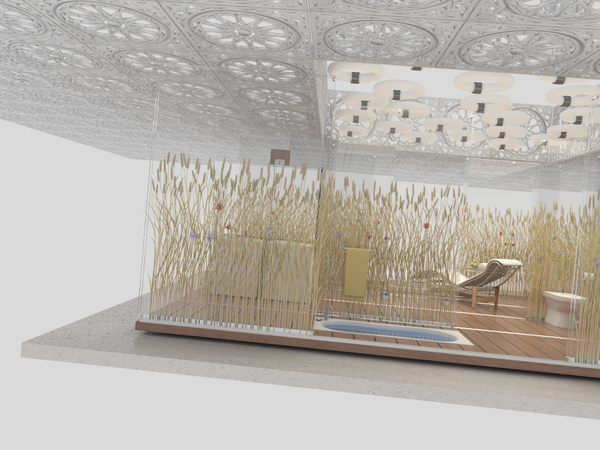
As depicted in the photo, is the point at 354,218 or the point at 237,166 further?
the point at 354,218

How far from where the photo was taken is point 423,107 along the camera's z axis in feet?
26.4

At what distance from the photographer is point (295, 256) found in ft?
17.0

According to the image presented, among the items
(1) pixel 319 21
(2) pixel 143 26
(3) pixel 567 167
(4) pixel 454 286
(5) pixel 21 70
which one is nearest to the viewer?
(1) pixel 319 21

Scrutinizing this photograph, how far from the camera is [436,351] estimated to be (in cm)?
514

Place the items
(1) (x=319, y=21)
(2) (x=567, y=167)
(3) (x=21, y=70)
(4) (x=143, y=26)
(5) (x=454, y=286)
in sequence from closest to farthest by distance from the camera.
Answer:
(1) (x=319, y=21), (4) (x=143, y=26), (5) (x=454, y=286), (3) (x=21, y=70), (2) (x=567, y=167)

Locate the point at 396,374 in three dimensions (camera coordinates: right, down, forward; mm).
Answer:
(873, 1355, 4704)

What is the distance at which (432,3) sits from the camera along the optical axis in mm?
3741

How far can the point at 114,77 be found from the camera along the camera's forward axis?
6.84 metres

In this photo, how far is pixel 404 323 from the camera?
634 centimetres

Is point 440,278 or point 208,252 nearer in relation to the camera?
point 208,252

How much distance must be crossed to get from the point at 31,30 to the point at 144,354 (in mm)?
3376

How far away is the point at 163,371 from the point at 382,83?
4597 millimetres

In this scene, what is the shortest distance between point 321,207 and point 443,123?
219 centimetres

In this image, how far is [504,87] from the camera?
647 centimetres

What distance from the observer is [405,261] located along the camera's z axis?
251 inches

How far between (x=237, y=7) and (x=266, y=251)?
7.46 ft

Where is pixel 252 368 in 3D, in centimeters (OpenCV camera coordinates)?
(-41, 125, 455)

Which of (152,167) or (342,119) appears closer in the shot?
(152,167)

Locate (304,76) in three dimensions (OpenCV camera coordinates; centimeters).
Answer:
(4, -148, 517)

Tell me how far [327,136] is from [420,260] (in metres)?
2.14

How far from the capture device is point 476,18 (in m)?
3.93

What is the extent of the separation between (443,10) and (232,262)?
297cm
